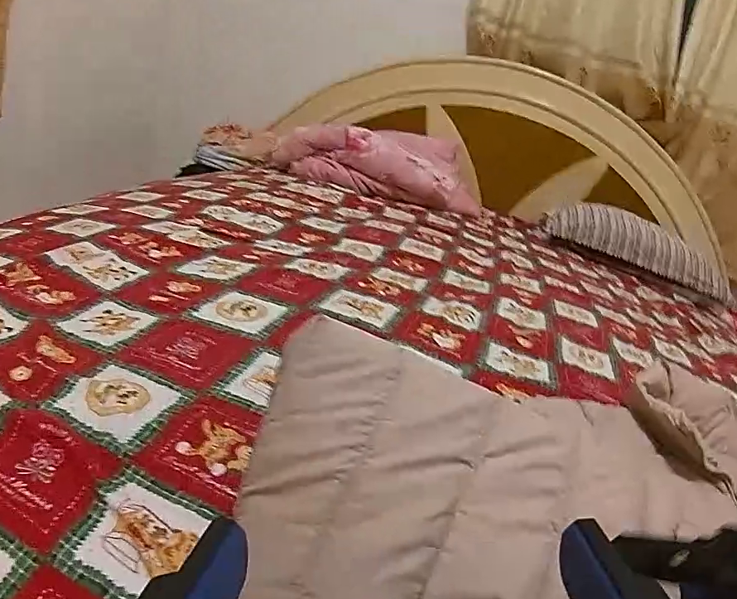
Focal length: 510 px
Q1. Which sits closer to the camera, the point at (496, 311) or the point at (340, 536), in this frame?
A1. the point at (340, 536)

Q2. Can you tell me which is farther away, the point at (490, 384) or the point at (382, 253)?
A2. the point at (382, 253)

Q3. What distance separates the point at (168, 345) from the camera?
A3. 408mm

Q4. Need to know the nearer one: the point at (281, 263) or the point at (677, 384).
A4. the point at (677, 384)

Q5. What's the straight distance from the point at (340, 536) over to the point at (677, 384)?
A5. 430mm

